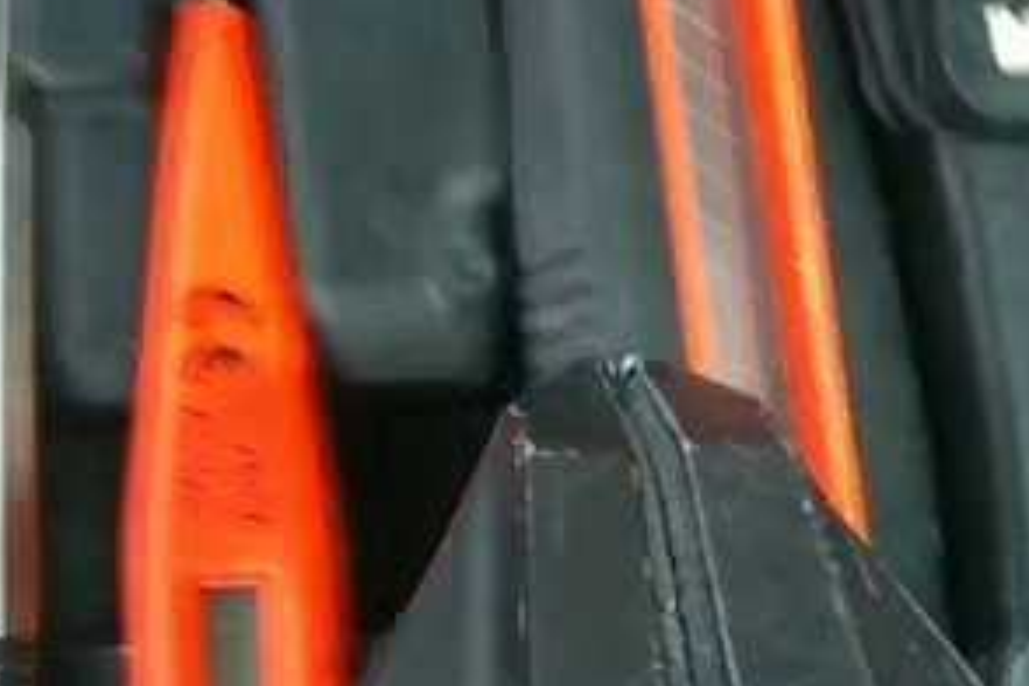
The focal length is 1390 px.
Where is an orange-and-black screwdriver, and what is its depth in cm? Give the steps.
Location: (232, 540)
Edges: (131, 465), (330, 465)
Span in the image = 330 - 131 = 199 px
Real span ≈ 1.6 cm
Depth = focal length × real span / span in the image = 1390 × 1.6 / 199 = 11.2 cm
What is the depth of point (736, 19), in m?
0.12
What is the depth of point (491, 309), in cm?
11.6
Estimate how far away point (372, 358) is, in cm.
11.6
